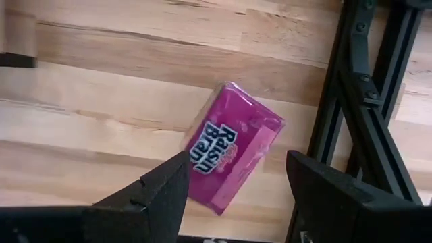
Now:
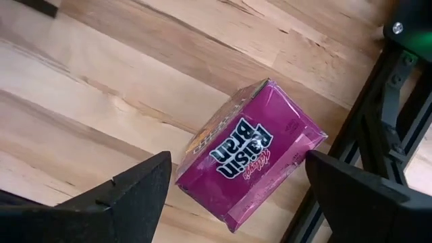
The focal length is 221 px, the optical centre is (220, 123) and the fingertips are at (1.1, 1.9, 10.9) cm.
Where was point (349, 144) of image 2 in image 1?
[332, 101]
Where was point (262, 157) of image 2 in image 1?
[231, 151]
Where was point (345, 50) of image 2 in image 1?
[306, 11]
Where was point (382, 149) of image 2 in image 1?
[357, 99]
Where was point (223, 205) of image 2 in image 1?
[206, 196]
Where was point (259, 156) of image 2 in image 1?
[228, 151]
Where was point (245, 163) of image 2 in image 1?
[217, 158]
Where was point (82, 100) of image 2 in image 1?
[79, 130]
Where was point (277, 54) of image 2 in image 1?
[241, 36]
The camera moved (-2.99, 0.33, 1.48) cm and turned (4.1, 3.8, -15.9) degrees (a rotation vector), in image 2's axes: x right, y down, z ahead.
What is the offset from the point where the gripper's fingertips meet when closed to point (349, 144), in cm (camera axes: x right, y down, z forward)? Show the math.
In image 1: (332, 101)
Lens distortion: small
Corrected for the turn = (332, 101) rotated by (-4.1, -3.8, 15.9) degrees = (314, 146)
Parallax in x = 314 - 349 = -35 px
Pixels from centre = 314 - 220 = 94 px
Depth = (focal length * move right - pixels from centre * move ahead) / parallax = (221 * (-2.99) - 94 * 1.48) / (-35) = (-660.79 - 139.12) / (-35) = -799.91 / (-35) = 22.9 cm
Right of the camera = (x - centre x) * depth / focal length = (349 - 220) * 22.9 / 221 = 13.4 cm
Down from the camera = (y - centre y) * depth / focal length = (144 - 123) * 22.9 / 221 = 2.2 cm
From the fingertips = (right, down, depth) - fingertips = (13.4, 2.2, 22.9) - (1.1, 1.9, 10.9) = (12.3, 0.3, 12.0) cm
If I closed now, would that point be between the fingertips? no
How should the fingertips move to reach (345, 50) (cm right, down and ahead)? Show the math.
In image 1: (306, 11)
Lens distortion: small
Corrected for the turn = (306, 11) rotated by (-4.1, -3.8, 15.9) degrees = (311, 57)
Parallax in x = 311 - 345 = -34 px
Pixels from centre = 311 - 220 = 91 px
Depth = (focal length * move right - pixels from centre * move ahead) / parallax = (221 * (-2.99) - 91 * 1.48) / (-34) = (-660.79 - 134.68) / (-34) = -795.47 / (-34) = 23.4 cm
Right of the camera ~ 13.4 cm
Down from the camera ~ -7.8 cm
From the fingertips = (right, down, depth) - fingertips = (13.4, -7.8, 23.4) - (1.1, 1.9, 10.9) = (12.3, -9.7, 12.5) cm
If I closed now, would that point be between the fingertips? no
